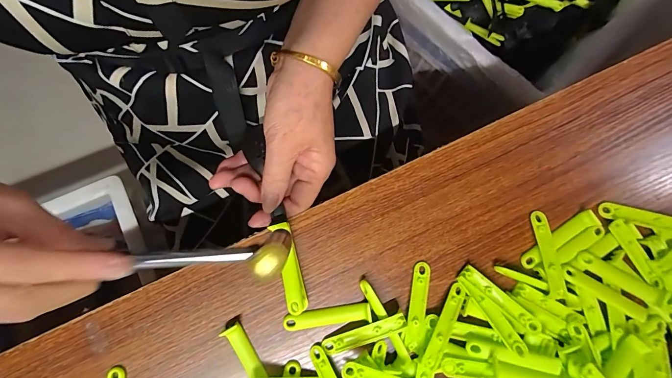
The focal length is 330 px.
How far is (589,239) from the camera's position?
0.986 ft

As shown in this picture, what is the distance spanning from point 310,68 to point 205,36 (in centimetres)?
9.6

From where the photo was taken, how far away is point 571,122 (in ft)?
1.03

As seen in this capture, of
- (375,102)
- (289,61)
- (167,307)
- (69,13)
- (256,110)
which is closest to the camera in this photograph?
(69,13)

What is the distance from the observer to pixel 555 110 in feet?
1.04

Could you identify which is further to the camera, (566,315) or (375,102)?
(375,102)

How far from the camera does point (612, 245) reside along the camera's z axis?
29.9 cm

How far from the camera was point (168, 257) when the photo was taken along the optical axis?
0.22 metres

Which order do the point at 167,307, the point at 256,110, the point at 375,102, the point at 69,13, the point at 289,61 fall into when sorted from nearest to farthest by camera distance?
the point at 69,13 → the point at 289,61 → the point at 167,307 → the point at 256,110 → the point at 375,102

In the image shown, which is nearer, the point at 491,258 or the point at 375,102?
the point at 491,258

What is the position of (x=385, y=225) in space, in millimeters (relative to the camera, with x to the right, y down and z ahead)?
(45, 34, 299)

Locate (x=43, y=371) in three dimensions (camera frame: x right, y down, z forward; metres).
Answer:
(-0.248, 0.155, 0.279)

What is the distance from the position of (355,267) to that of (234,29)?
231mm

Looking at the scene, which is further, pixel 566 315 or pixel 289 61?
pixel 566 315

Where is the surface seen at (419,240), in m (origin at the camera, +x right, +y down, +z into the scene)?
(0.075, 0.047, 0.299)

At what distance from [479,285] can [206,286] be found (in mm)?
238

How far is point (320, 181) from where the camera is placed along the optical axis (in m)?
0.29

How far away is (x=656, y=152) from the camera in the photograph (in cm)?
31.7

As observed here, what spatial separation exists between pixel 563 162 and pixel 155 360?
40.9 cm

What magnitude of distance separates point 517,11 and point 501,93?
17.0 cm

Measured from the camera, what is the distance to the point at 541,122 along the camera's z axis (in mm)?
314

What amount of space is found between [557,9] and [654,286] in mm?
528

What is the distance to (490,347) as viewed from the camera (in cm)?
27.6
